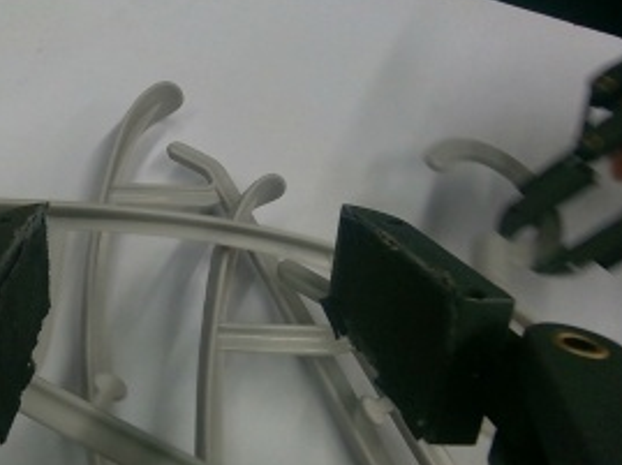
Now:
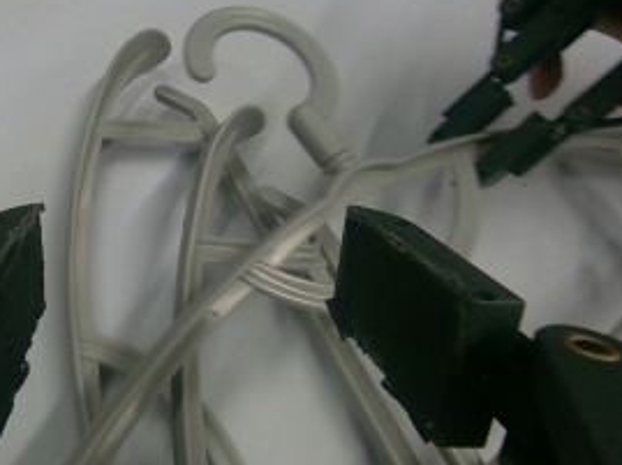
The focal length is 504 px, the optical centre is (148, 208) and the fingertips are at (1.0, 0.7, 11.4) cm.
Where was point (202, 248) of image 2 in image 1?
[224, 337]
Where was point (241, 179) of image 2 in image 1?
[264, 255]
